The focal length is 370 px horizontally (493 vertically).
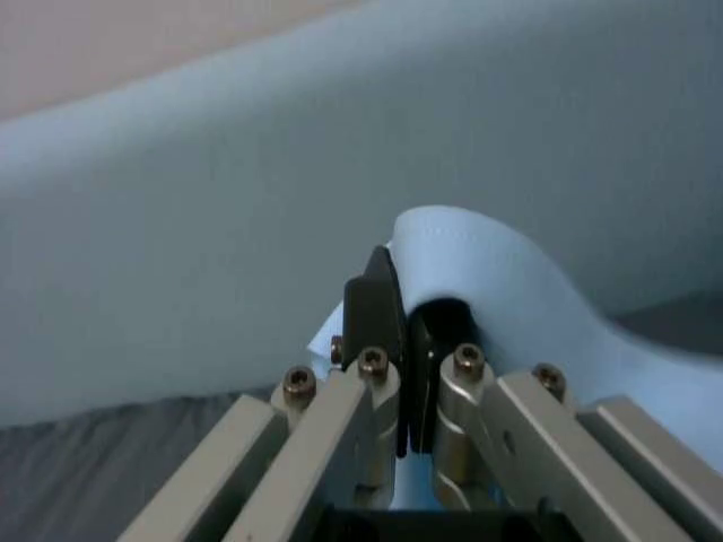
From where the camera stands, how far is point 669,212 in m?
0.479

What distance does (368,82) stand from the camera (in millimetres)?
423

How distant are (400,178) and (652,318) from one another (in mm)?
413

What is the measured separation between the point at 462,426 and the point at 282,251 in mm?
453

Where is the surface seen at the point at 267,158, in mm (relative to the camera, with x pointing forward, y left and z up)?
(464, 116, 109)

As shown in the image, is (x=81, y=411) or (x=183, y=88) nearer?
(x=183, y=88)

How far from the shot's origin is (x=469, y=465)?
98mm

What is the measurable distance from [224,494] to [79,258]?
612 mm

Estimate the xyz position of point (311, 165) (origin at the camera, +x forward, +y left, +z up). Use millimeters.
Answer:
(466, 60, 103)

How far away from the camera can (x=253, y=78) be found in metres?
0.448

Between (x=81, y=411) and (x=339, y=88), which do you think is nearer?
(x=339, y=88)

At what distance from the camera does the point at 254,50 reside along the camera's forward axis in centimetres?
47.7

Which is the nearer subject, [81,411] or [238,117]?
[238,117]

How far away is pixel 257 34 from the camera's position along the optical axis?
49.9 centimetres

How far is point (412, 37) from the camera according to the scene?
16.24 inches

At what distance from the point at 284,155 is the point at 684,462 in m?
0.446

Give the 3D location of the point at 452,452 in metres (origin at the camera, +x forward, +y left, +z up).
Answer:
(0.099, -0.025, -0.036)

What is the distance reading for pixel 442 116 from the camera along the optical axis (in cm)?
43.3

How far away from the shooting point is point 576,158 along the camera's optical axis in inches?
17.65

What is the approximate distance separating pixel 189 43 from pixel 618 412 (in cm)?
58.4

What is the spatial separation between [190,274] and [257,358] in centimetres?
15.6
